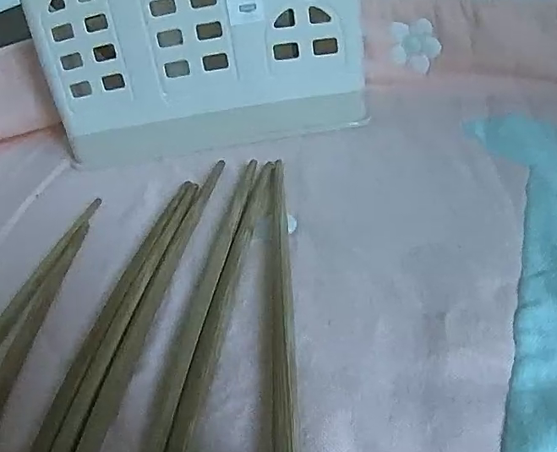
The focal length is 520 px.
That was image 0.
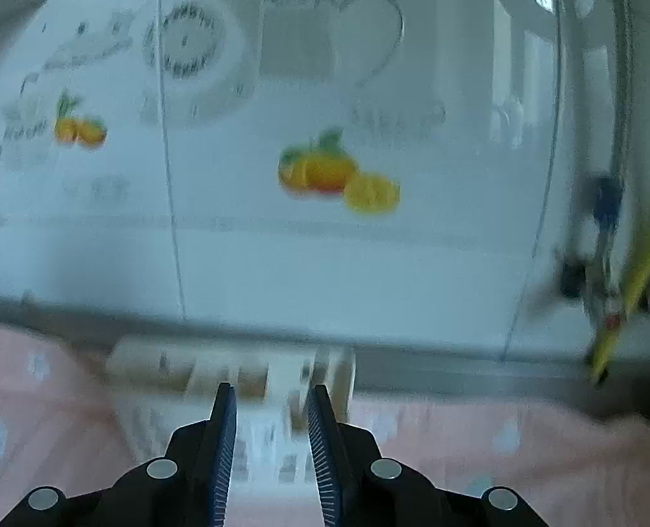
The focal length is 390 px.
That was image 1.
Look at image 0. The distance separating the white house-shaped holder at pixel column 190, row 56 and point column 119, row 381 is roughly nineteen centimetres.
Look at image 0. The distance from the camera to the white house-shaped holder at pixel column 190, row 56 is twenty-nine centimetres.
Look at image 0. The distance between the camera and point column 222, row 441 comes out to fourteen centimetres.
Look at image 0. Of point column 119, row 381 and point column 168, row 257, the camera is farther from point column 168, row 257.
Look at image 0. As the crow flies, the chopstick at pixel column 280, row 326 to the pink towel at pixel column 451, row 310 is six centimetres.
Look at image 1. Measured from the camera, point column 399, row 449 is thirty-eight centimetres away.
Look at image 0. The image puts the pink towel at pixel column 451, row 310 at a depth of eighteen centimetres.
